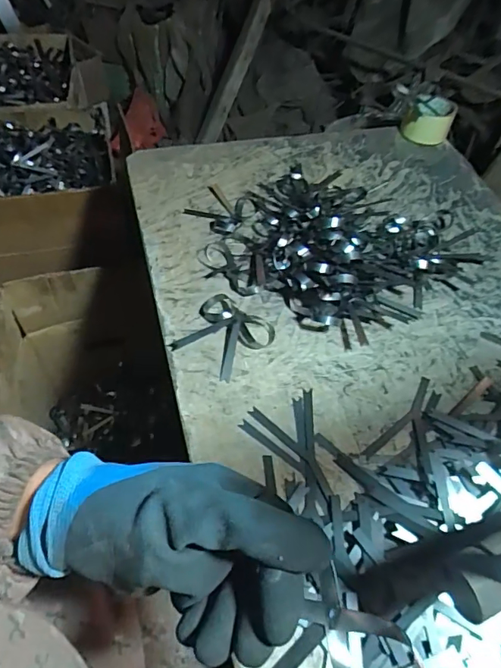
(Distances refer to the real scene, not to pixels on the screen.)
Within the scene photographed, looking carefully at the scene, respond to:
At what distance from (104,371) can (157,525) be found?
0.888 meters

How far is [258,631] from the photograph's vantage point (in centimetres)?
22.2

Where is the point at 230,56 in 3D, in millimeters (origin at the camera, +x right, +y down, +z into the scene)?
(-62, -887, 1547)

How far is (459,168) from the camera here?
2.577ft

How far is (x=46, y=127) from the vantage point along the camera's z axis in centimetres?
103.9

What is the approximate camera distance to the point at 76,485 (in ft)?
0.793

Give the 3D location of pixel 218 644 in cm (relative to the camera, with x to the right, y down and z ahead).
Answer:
(-1.5, 14.4, 22.3)

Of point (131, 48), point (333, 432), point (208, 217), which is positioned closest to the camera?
point (333, 432)

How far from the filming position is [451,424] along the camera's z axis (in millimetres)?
493

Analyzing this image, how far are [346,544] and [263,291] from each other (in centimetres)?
29.5

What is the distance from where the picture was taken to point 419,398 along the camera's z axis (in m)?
0.517

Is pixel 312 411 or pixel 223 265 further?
pixel 223 265

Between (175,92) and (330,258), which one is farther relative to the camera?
(175,92)

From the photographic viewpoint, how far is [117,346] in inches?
41.65

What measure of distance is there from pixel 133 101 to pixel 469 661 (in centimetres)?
170.0

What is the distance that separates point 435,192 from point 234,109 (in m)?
1.115

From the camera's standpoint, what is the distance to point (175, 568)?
0.748 feet

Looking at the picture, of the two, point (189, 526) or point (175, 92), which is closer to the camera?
point (189, 526)

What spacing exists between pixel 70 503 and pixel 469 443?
39.0cm

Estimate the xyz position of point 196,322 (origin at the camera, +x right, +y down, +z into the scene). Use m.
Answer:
(-0.061, -0.013, 0.549)

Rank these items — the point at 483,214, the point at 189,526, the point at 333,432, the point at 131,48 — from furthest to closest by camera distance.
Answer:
the point at 131,48
the point at 483,214
the point at 333,432
the point at 189,526

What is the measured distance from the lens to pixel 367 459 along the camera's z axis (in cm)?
47.5

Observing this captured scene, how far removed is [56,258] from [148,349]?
269 mm
